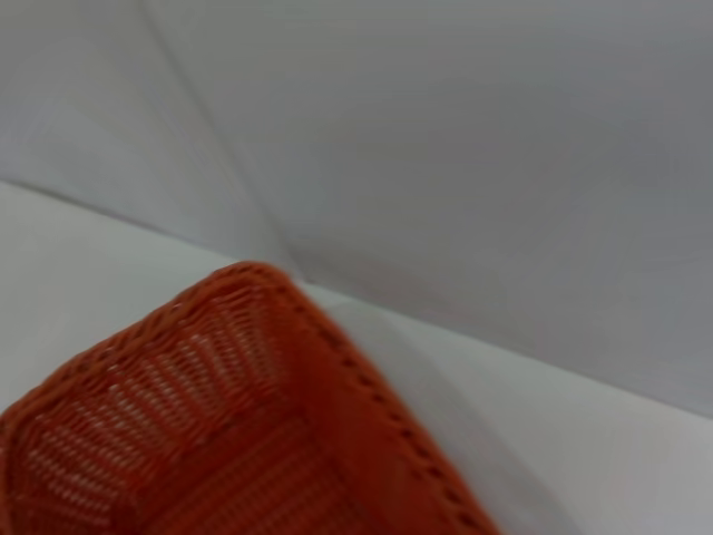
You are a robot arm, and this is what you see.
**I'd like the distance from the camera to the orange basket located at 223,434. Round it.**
Maybe 44 centimetres.

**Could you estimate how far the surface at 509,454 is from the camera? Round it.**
37 centimetres from the camera.

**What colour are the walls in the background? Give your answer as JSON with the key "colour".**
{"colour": "white"}

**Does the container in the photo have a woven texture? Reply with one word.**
Yes

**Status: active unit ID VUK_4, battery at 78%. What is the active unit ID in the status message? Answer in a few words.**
VUK_4

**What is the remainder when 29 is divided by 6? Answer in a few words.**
The remainder is 5

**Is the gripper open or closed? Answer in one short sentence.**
The gripper isn't visible in the photo, so it can't be determined.

